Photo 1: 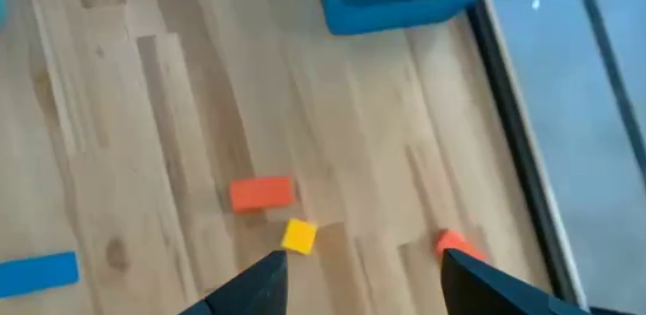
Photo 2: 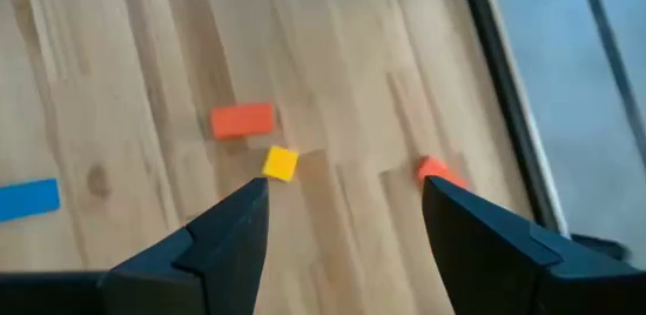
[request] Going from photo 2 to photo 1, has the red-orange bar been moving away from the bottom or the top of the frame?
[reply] the top
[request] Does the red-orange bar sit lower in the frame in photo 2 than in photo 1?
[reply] no
